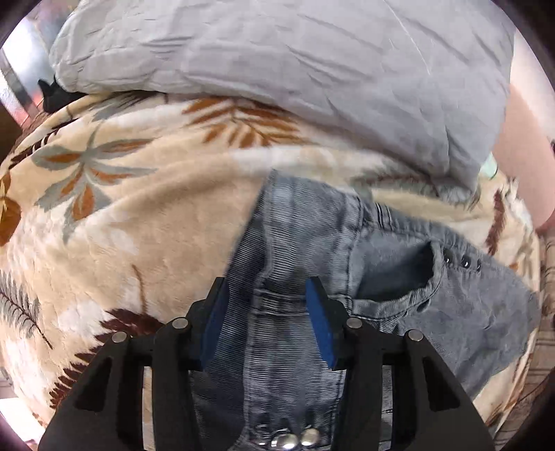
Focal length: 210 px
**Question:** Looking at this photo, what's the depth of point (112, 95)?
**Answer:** ~16.3 cm

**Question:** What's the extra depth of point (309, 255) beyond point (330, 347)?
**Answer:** ~4.7 cm

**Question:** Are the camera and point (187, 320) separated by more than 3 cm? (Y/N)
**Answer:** Y

